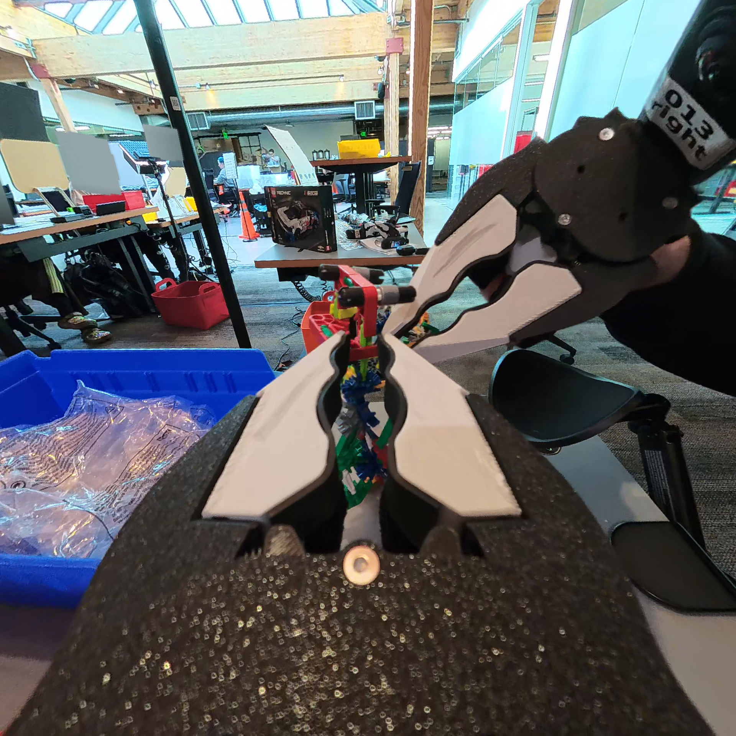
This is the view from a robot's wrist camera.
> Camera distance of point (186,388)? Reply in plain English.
It's about 350 millimeters away.
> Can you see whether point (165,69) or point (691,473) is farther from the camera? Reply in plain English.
The more distant is point (691,473).
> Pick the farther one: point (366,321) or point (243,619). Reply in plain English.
Point (366,321) is further away.
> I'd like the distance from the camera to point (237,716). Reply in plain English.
Point (237,716) sits about 37 millimeters away.
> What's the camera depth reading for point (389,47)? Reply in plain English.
That's 4990 millimeters.
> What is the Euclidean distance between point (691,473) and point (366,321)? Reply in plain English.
Approximately 1563 millimeters.
